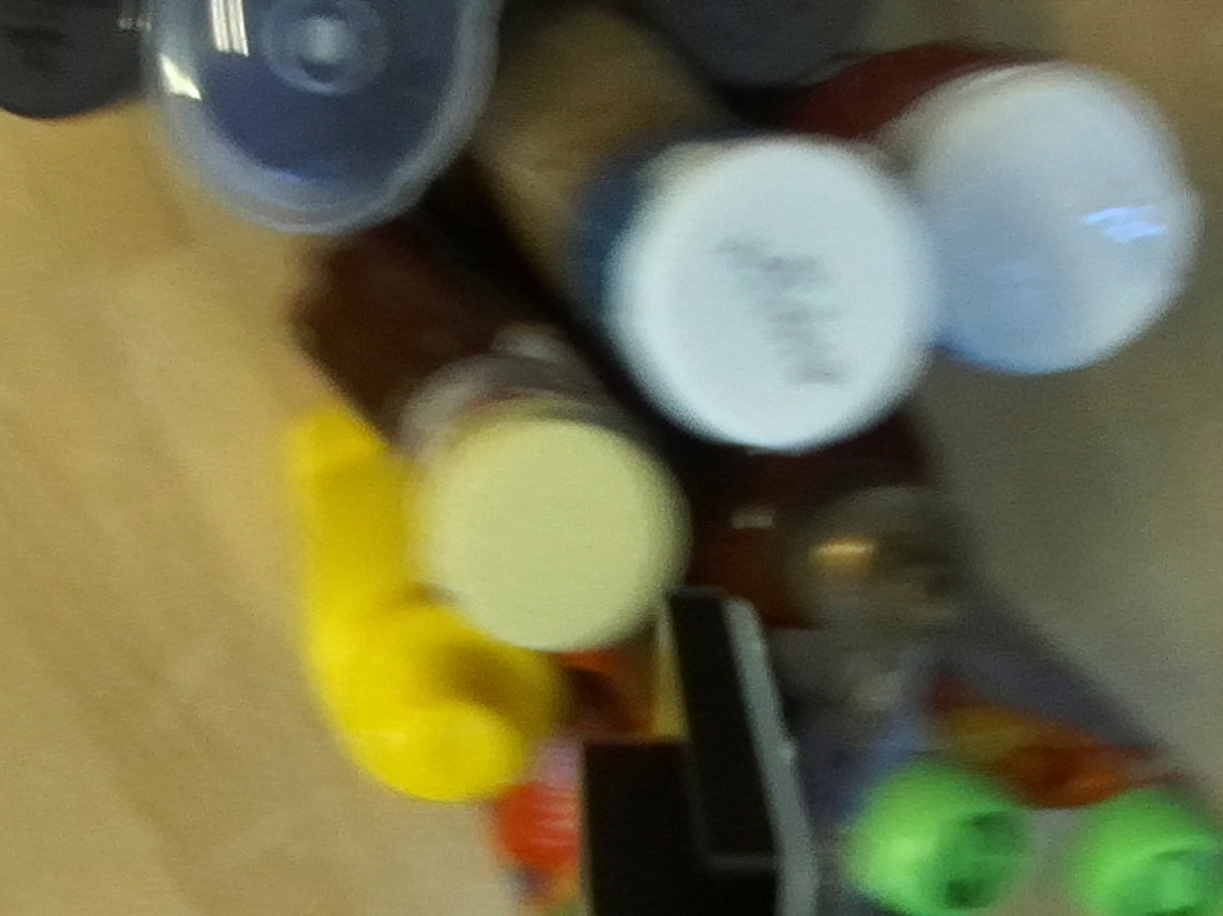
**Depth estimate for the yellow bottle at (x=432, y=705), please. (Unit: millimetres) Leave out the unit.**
310

